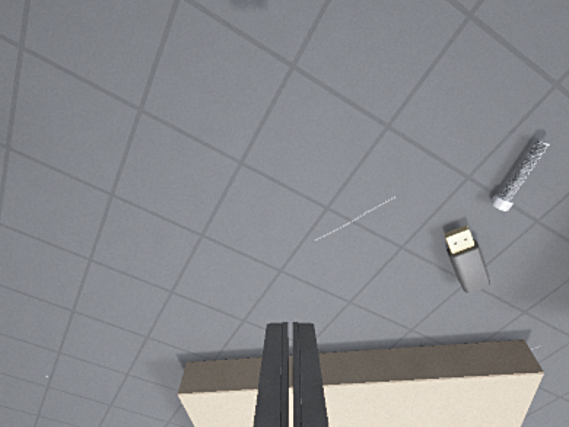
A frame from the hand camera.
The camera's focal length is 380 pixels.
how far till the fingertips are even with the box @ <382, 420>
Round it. 3 inches.
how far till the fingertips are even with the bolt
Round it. 4 inches.
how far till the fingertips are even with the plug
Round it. 4 inches.
